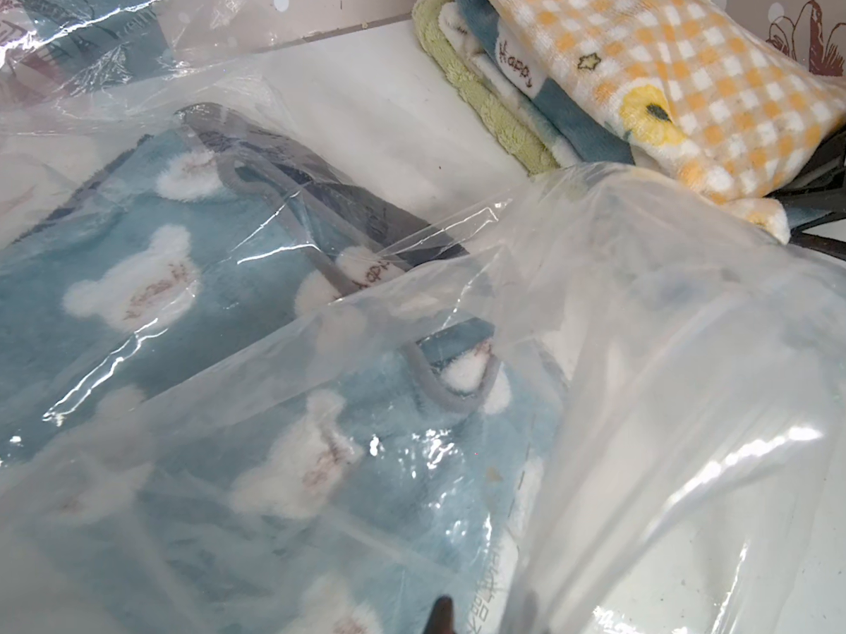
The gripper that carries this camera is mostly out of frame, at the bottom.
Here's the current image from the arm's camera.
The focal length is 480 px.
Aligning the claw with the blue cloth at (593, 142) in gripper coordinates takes 0.085 meters to the right and 0.053 meters up.
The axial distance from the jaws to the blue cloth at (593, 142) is 0.320 meters.
